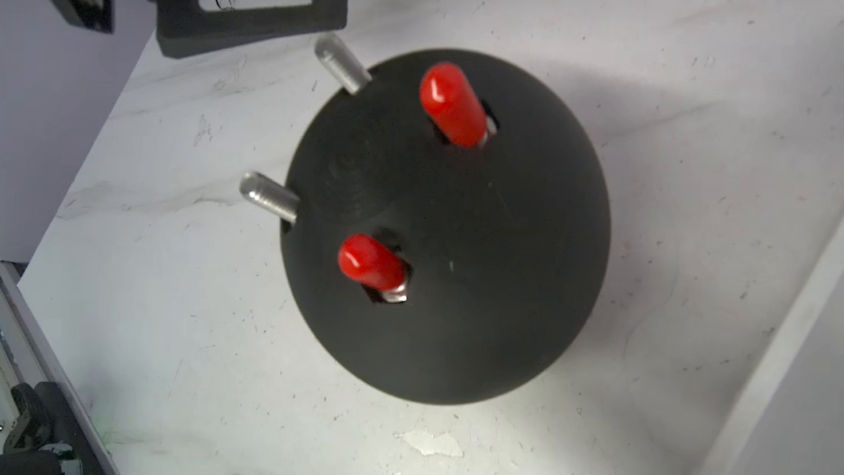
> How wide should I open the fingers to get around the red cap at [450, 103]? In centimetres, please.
1.1 cm
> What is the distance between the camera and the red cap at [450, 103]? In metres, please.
0.083 m
